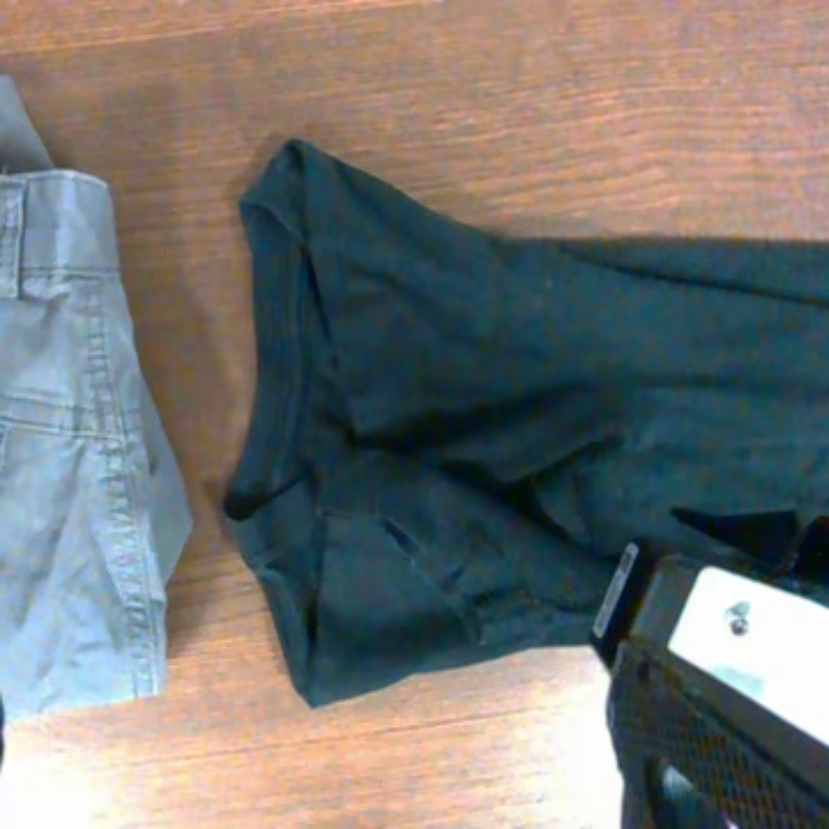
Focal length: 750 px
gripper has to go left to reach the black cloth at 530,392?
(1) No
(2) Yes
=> (1)
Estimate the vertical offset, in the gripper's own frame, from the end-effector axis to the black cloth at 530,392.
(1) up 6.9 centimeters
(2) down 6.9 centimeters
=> (2)
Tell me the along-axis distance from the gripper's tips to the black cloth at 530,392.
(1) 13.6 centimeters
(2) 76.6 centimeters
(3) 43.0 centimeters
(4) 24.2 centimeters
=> (4)
